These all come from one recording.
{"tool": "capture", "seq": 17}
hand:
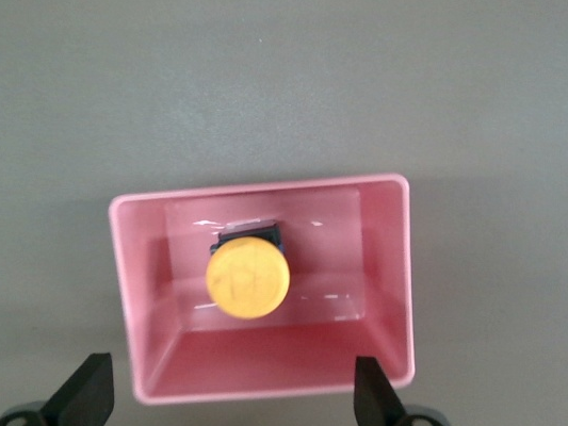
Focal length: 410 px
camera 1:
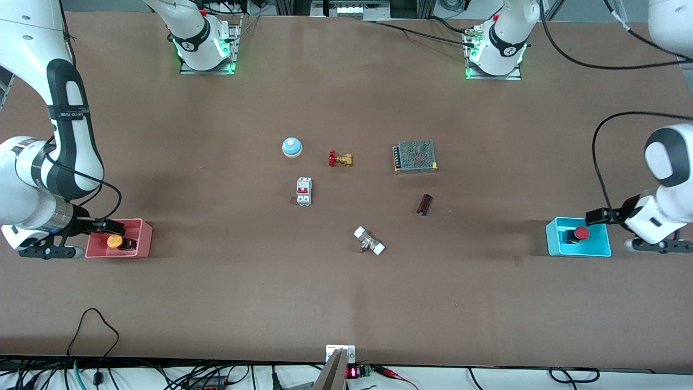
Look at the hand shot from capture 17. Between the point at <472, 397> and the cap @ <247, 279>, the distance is 8.0 inches.
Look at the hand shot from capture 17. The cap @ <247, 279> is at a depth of 7.4 inches.
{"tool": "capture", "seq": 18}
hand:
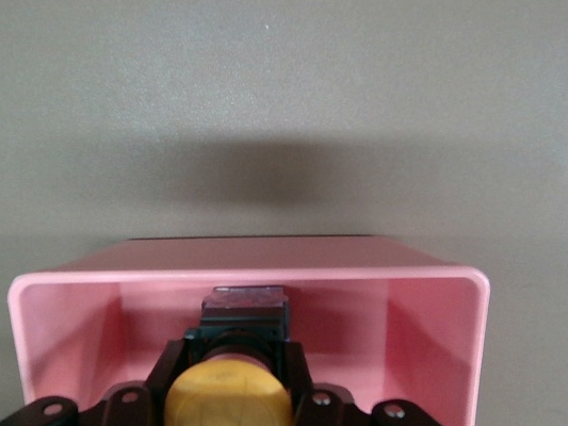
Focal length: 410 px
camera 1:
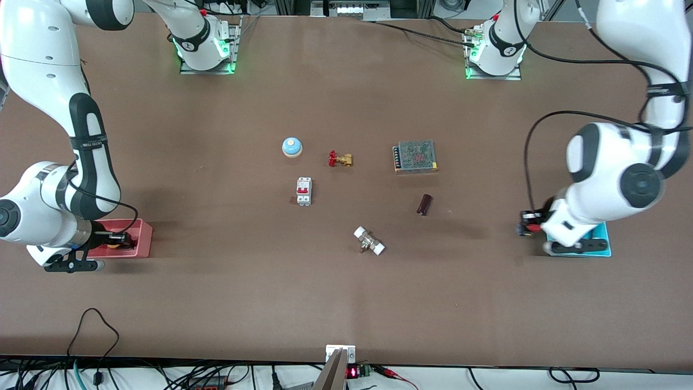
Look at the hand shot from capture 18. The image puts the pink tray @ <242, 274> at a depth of 4.7 inches.
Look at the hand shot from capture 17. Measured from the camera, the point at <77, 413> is 4.6 inches away.
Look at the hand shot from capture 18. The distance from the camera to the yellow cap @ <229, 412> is 4.4 inches.
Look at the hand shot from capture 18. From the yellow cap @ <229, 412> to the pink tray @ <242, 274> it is 1.5 inches.
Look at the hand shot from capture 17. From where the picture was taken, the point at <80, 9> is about 9.6 inches away.
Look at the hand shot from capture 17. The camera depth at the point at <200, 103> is 10.0 inches.
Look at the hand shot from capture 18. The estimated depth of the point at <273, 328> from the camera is 5.7 inches.
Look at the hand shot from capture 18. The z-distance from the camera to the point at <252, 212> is 7.3 inches.
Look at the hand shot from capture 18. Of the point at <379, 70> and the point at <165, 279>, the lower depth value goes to the point at <165, 279>.
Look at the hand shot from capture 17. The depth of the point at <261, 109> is 10.1 inches.
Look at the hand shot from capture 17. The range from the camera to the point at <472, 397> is 11.3 inches.
